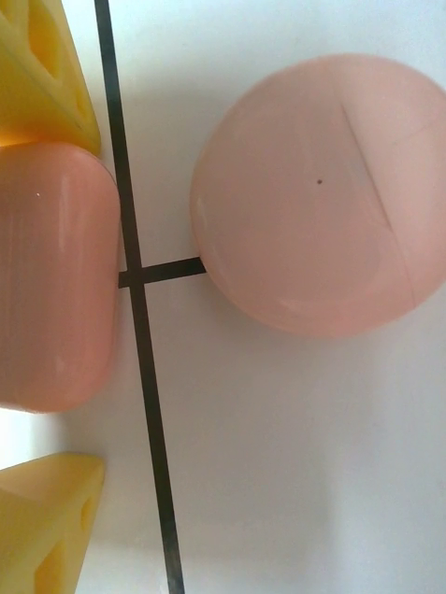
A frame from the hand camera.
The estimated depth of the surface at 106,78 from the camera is 4 inches.
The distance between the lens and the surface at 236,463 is 3 inches.
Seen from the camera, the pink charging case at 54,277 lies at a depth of 3 inches.
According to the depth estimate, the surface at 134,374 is 4 inches from the camera.
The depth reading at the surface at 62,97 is 3 inches.
